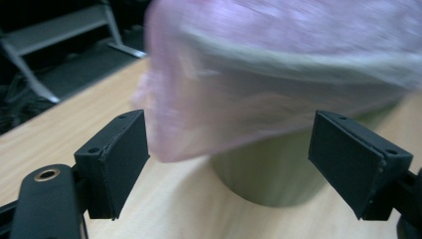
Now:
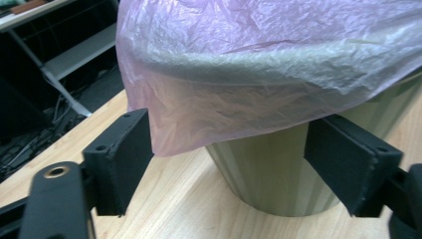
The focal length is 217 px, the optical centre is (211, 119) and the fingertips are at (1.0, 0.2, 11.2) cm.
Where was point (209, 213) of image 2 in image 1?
[201, 201]
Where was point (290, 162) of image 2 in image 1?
[289, 162]
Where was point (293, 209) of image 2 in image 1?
[278, 201]
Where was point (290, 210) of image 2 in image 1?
[275, 201]
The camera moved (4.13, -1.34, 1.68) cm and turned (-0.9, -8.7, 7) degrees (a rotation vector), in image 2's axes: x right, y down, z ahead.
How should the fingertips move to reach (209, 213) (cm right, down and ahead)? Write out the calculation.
Same point in image 1: (201, 201)
Lens distortion: small
Without the rotation = (201, 201) rotated by (0.9, 8.7, -7) degrees = (244, 196)
Shift in x = 244 - 209 = 35 px
Pixels from centre = 244 - 211 = 33 px
Depth = (focal length * move right - pixels from centre * move ahead) / shift = (217 * 4.13 - 33 * 1.68) / 35 = (896.21 - 55.44) / 35 = 840.77 / 35 = 24.0 cm
Right of the camera = (x - centre x) * depth / focal length = (209 - 211) * 24.0 / 217 = -0.2 cm
Down from the camera = (y - centre y) * depth / focal length = (213 - 119) * 24.0 / 217 = 10.4 cm
From the fingertips = (right, down, depth) - fingertips = (-0.2, 10.4, 24.0) - (1.0, 0.2, 11.2) = (-1.2, 10.2, 12.8) cm
Would the fingertips close on that exact spot? no
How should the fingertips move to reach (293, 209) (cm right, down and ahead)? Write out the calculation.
Same point in image 1: (278, 201)
Lens distortion: small
Without the rotation = (278, 201) rotated by (0.9, 8.7, -7) degrees = (326, 191)
Shift in x = 326 - 293 = 33 px
Pixels from centre = 326 - 211 = 115 px
Depth = (focal length * move right - pixels from centre * move ahead) / shift = (217 * 4.13 - 115 * 1.68) / 33 = (896.21 - 193.2) / 33 = 703.01 / 33 = 21.3 cm
Right of the camera = (x - centre x) * depth / focal length = (293 - 211) * 21.3 / 217 = 8.0 cm
Down from the camera = (y - centre y) * depth / focal length = (209 - 119) * 21.3 / 217 = 8.8 cm
From the fingertips = (right, down, depth) - fingertips = (8.0, 8.8, 21.3) - (1.0, 0.2, 11.2) = (7.0, 8.6, 10.1) cm
Would the fingertips close on that exact spot? no
